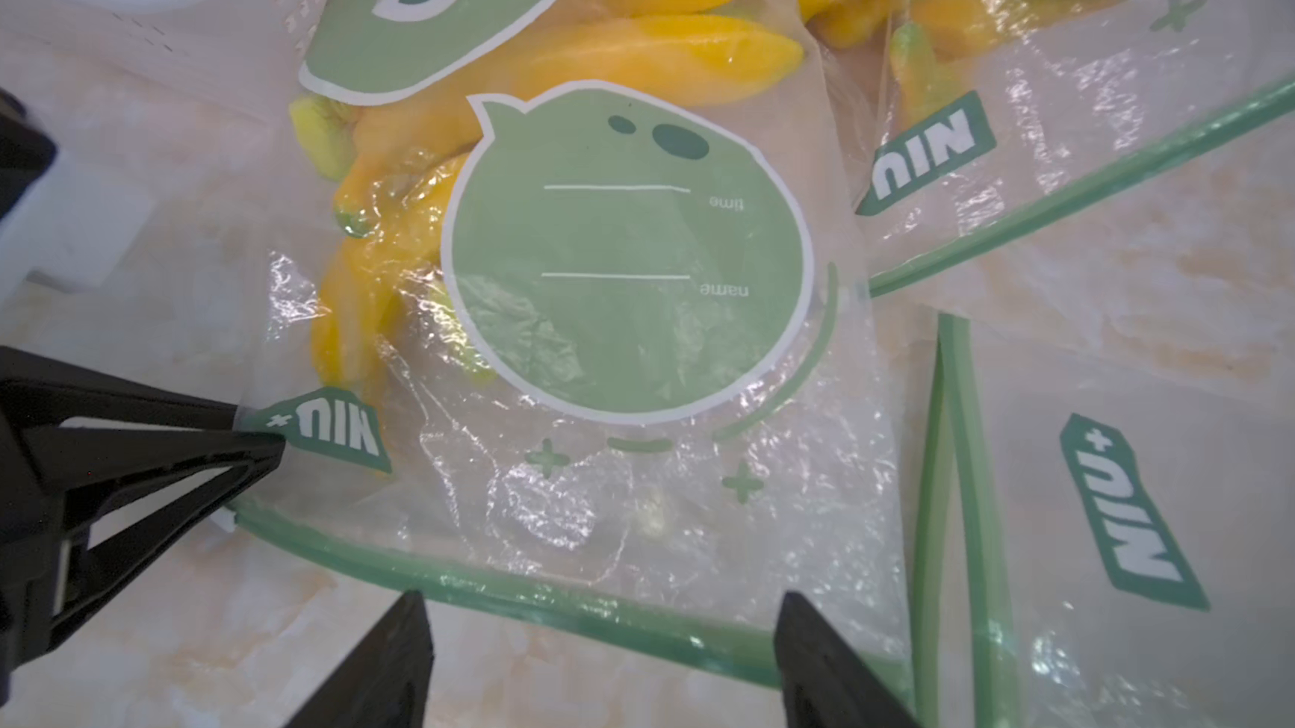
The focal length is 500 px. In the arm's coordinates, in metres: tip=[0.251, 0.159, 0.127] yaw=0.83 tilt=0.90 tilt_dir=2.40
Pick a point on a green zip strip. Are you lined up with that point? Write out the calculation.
Green zip strip: at (569, 612)
Where the gripper would land if lowered straight down: (610, 611)
Gap right in the image ≈ -0.016 m
Gap up in the image ≈ -0.001 m
Image right, in the arm's axes = (cos(yaw), sin(yaw)) = (cos(0.83), sin(0.83)) = (0.675, 0.738)
Image up, in the arm's axes = (-sin(yaw), cos(yaw)) = (-0.738, 0.675)
Move = gap right × image right + gap up × image up = -0.016 × (0.675, 0.738) + (-0.001) × (-0.738, 0.675) = (-0.010, -0.012) m
New position = tip + move = (0.251, 0.159) + (-0.010, -0.012) = (0.241, 0.147) m
Distance to move = √((-0.010)² + (-0.012)²) = 0.016 m
Lined up (within 0.02 m)? 0.016 < 0.02, so yes
